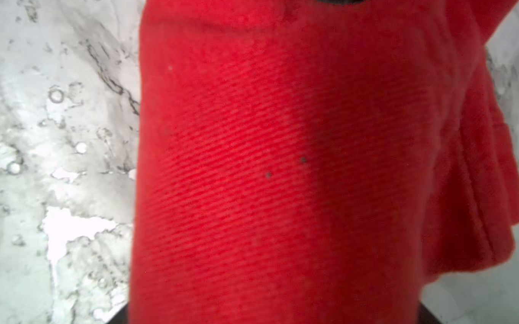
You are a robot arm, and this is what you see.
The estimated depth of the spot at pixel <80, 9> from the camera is 0.104 m.
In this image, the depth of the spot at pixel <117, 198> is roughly 0.111 m.
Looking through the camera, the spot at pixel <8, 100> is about 0.103 m away.
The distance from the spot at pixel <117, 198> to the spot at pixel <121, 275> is 0.031 m.
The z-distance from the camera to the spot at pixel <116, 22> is 0.106 m.
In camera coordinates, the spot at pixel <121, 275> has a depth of 0.114 m.
